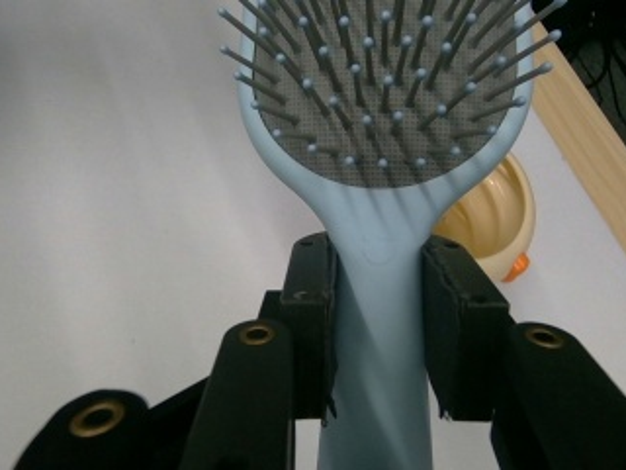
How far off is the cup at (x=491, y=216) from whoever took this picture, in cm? 24.4 cm
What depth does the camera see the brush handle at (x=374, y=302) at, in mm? 79 mm
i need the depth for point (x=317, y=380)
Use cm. 6.9 cm
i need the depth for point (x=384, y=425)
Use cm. 7.7 cm
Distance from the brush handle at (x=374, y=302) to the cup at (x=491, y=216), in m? 0.192 m
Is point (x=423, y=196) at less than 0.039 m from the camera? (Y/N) N
